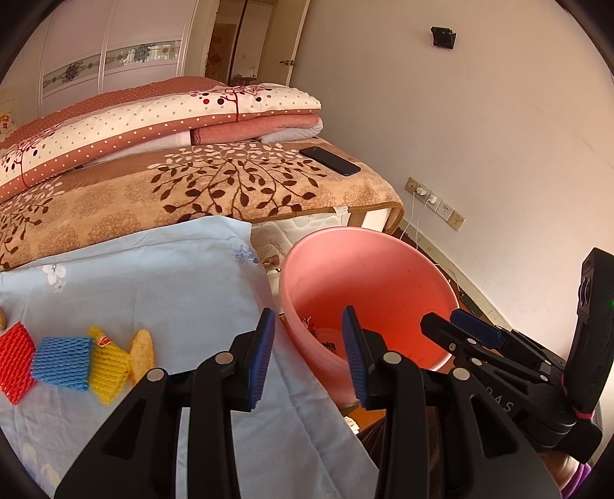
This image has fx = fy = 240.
- Estimate, in the real 3D scene, the distance from the surface at x=308, y=368 to the surface at x=448, y=83. In centimetres, please. Answer in JSON.
- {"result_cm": 144.7}
- The surface at x=191, y=78 or the surface at x=440, y=405: which one is nearer the camera? Answer in JSON.
- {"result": "surface at x=440, y=405"}
- How far from the camera would you say the surface at x=358, y=207 is in centimetres? Answer in JSON.
- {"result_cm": 51.3}
